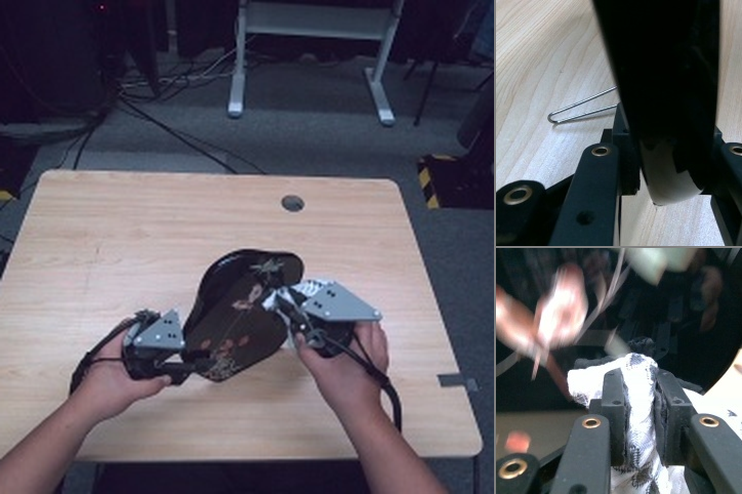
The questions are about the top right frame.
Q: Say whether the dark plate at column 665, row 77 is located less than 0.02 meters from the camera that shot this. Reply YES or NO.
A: NO
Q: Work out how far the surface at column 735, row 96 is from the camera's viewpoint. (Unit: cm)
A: about 20 centimeters
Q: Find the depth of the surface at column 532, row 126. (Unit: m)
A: about 0.19 meters
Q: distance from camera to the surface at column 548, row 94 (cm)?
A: about 20 centimeters
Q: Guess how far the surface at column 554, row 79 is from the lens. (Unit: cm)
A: about 21 centimeters
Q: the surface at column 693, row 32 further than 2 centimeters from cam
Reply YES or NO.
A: YES
